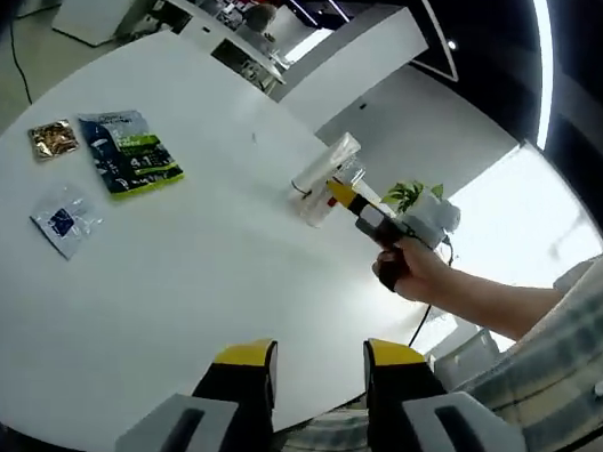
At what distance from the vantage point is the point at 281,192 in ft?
1.645

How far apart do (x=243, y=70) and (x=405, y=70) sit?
2.483 m

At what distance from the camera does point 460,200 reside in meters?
2.213

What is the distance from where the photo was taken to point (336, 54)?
2.195 metres

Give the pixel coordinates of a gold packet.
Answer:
[54, 137]

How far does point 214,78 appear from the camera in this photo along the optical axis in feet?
2.039

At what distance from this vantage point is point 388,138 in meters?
2.926

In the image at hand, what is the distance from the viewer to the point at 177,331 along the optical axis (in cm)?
17.6

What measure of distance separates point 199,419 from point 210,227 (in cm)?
25.7

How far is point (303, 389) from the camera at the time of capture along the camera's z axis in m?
0.232

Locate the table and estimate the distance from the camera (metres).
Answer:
(192, 284), 0.219 metres

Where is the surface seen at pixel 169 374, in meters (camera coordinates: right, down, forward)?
(-0.108, 0.117, 0.144)

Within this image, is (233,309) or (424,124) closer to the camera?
(233,309)

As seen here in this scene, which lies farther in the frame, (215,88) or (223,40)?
(223,40)

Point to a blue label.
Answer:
(64,223)

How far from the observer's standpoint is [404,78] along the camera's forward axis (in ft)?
9.761

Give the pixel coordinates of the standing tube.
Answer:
[323,170]

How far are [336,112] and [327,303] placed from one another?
2964 millimetres

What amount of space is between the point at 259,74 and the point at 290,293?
338.5 centimetres

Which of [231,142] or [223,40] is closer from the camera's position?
[231,142]

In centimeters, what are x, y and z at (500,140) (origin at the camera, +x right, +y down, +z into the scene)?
(233.0, -103.3, 198.9)
